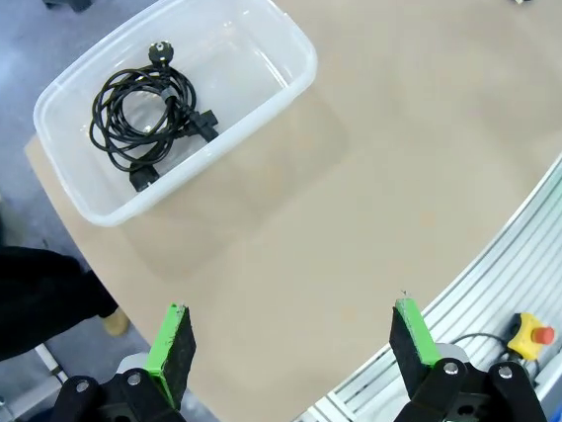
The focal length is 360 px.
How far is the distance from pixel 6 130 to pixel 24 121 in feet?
0.405

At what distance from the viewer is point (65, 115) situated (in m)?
0.419

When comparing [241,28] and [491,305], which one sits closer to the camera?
[241,28]

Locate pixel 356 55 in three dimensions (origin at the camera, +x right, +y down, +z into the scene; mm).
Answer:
(115, -242, 514)

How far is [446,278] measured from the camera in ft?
1.601

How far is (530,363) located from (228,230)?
0.734 metres

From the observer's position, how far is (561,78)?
53.6cm

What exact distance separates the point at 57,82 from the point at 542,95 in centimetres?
80.1

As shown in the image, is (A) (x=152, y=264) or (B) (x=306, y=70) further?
(A) (x=152, y=264)

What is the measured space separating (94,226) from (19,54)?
168.6 centimetres

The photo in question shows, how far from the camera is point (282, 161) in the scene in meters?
0.494

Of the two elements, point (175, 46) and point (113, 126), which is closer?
point (113, 126)

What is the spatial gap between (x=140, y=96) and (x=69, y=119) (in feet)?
0.362

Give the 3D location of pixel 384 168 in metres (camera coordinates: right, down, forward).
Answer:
(0.149, -0.062, 0.499)

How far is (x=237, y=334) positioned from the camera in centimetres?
46.9

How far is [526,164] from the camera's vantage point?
1.680 ft

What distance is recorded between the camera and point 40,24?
141.6 cm

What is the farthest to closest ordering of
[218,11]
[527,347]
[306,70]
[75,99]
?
[527,347], [218,11], [75,99], [306,70]

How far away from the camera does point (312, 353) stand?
18.53 inches

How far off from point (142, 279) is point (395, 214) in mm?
370

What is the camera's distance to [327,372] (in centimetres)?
46.9

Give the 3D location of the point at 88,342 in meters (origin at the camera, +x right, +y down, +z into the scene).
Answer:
(-0.830, 0.557, 1.310)

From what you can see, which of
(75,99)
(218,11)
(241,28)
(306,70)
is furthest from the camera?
(241,28)
